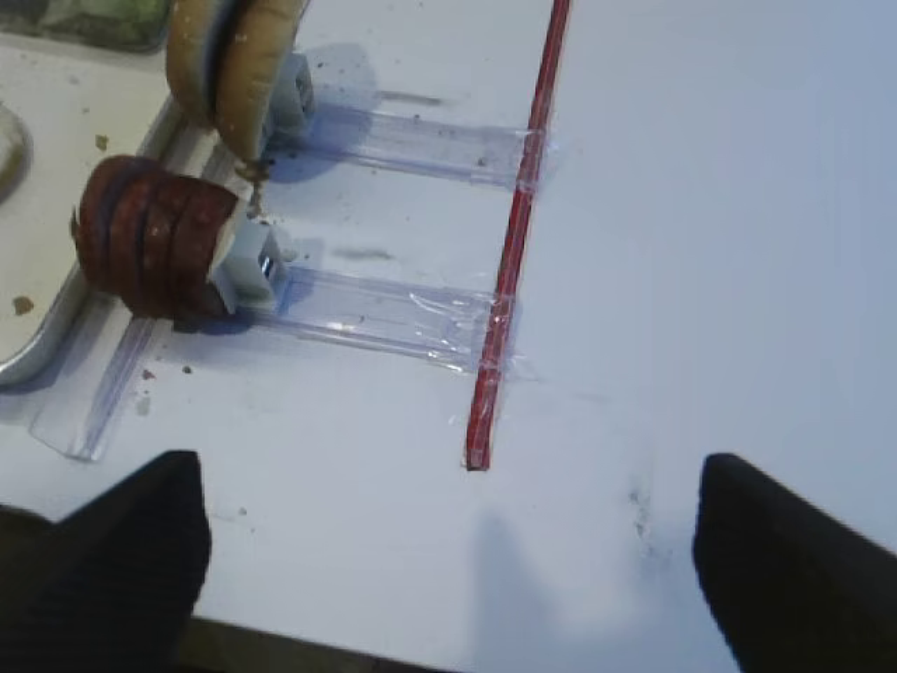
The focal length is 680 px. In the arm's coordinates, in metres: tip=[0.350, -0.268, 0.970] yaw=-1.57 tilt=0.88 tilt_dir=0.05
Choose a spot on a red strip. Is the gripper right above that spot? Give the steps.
Red strip: pixel (478, 456)
Where the gripper would land: (471, 608)
Gap right in the image ≈ 0.004 m
Gap up in the image ≈ 0.060 m
Image right, in the arm's axes = (cos(yaw), sin(yaw)) = (cos(-1.57), sin(-1.57)) = (0.001, -1.000)
Image up, in the arm's axes = (-sin(yaw), cos(yaw)) = (1.000, 0.001)
Move = gap right × image right + gap up × image up = 0.004 × (0.001, -1.000) + 0.060 × (1.000, 0.001) = (0.060, -0.004) m
Goal = tip + move = (0.350, -0.268) + (0.060, -0.004) = (0.410, -0.272) m
Distance to move = √(0.060² + (-0.004)²) = 0.060 m
Lined up (within 0.02 m)? 0.060 ≥ 0.02, so no
